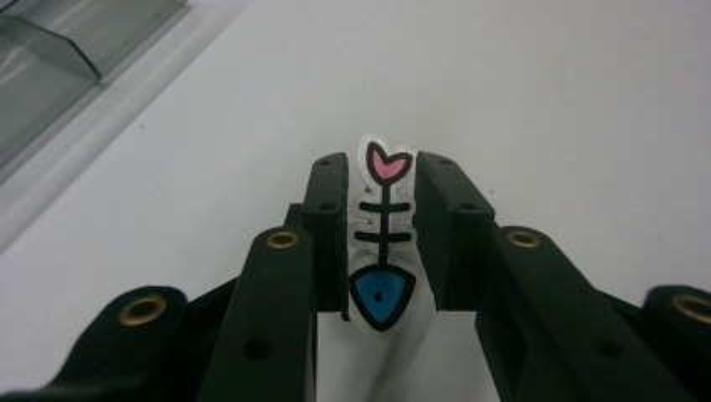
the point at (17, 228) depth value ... 13.1 centimetres
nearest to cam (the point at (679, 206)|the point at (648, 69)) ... the point at (679, 206)
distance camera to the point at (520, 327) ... 6.2 centimetres
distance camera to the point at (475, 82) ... 14.9 centimetres
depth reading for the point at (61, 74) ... 15.2 centimetres
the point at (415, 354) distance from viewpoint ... 10.3 centimetres
